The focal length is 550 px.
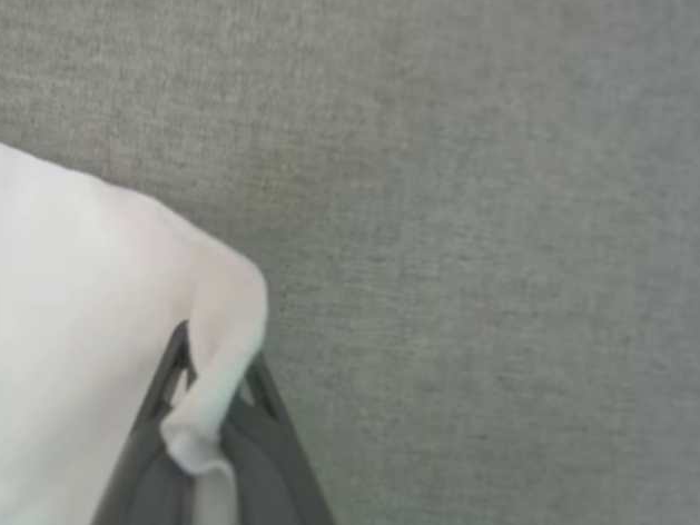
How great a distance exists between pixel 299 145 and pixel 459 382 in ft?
0.229

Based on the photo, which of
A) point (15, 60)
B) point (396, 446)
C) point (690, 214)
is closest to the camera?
point (15, 60)

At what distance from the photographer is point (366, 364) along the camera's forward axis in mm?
135

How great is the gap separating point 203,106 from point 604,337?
0.117 m

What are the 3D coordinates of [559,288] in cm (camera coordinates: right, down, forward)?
(5.1, 0.7, 15.3)

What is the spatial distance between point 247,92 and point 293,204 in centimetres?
2.8

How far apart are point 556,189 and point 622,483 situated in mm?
79

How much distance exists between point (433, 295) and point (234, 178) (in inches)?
2.21

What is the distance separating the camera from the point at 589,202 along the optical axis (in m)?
0.157

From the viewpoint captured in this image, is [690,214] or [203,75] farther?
[690,214]

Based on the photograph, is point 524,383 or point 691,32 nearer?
point 524,383

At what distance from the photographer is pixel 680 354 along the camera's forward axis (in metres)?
0.165

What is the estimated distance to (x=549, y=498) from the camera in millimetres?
150

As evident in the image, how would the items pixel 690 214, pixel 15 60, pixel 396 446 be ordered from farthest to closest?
pixel 690 214
pixel 396 446
pixel 15 60

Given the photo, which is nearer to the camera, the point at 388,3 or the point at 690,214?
the point at 388,3

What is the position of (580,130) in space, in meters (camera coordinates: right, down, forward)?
(0.057, -0.033, 0.158)

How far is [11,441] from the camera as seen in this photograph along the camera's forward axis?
0.310ft

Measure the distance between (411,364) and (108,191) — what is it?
0.082 m

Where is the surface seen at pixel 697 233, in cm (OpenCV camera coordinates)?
(8.9, -0.7, 16.9)

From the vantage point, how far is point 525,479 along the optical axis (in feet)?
0.486

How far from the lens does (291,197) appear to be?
0.131 metres

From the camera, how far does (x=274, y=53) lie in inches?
5.22

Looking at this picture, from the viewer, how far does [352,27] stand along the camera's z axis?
0.140 meters
